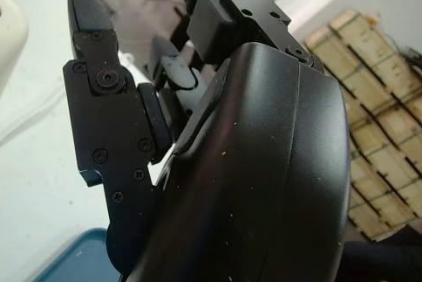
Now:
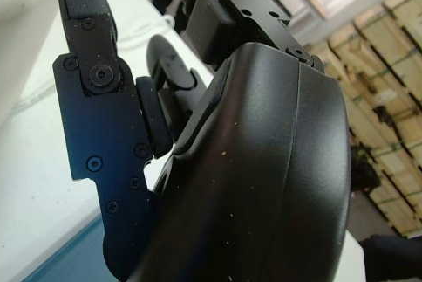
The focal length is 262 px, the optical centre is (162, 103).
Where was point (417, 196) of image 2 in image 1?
[379, 200]
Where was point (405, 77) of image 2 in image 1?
[356, 90]
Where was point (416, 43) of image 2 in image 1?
[361, 59]
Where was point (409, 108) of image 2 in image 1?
[362, 118]
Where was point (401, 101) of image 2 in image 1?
[354, 112]
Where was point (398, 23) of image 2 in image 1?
[343, 42]
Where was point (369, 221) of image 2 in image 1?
hidden
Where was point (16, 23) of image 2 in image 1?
out of view
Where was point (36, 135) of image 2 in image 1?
out of view
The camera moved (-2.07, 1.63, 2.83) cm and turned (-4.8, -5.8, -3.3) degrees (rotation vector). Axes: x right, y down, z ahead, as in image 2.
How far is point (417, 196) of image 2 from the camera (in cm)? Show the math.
Match in image 1: (379, 200)
Lens distortion: too large to triangulate
Depth: about 220.5 cm
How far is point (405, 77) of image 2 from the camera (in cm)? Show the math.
Match in image 1: (356, 90)
Lens distortion: too large to triangulate
Depth: about 211.2 cm
